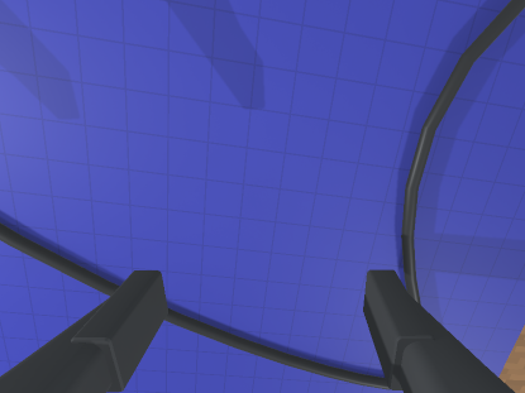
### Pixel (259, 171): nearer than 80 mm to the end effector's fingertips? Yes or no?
yes

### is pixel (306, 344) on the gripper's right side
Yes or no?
yes

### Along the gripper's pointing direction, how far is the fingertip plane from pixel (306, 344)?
about 5.3 cm

